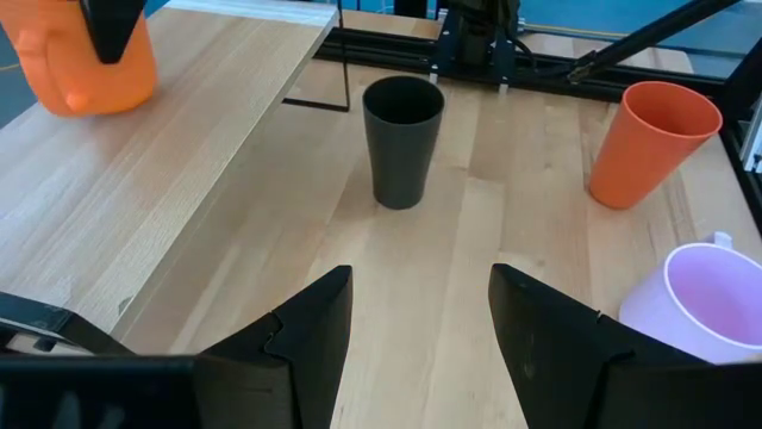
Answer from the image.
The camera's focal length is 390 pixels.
The maximum extent of the black cup is roughly 14.2 centimeters.
Edge to edge, the black cup spans 6.4 centimeters.
Out of the black cup and the orange mug at 83,87, closest to the camera is the orange mug.
